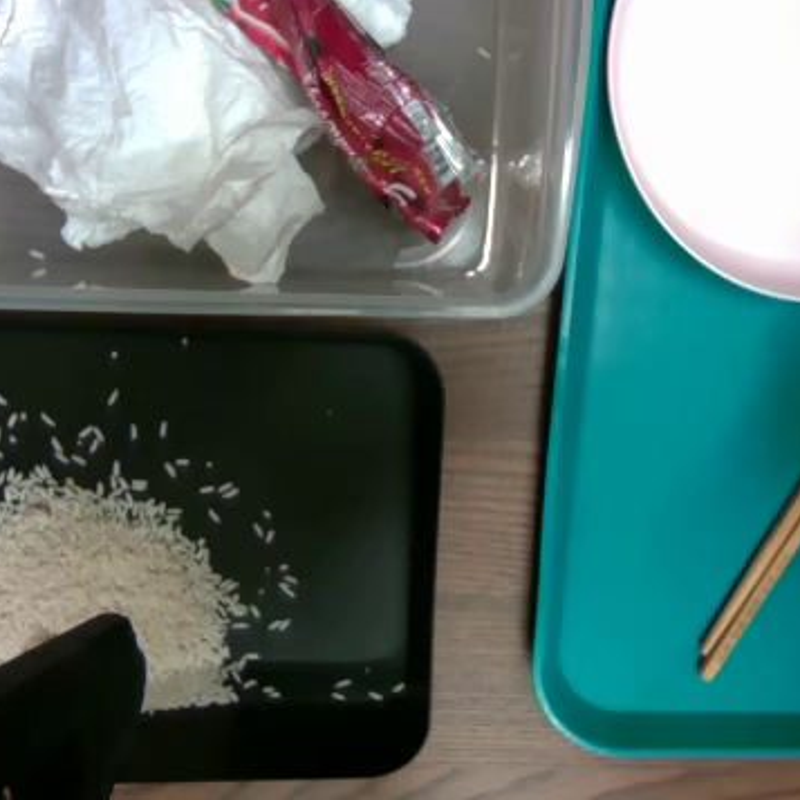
left or right from the gripper to the crumpled white napkin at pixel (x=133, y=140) ... left
end effector approach offset of the red wrapper (centimeters) ... 21
the crumpled white napkin axial distance ahead of gripper (centimeters) ... 18
left-right and up-down from the gripper axis to the red wrapper (centimeters; positive means right and up) ... (-5, +5)
up/down move to align with the crumpled white napkin (tool frame) (centimeters; use signs: + is up) ... +4
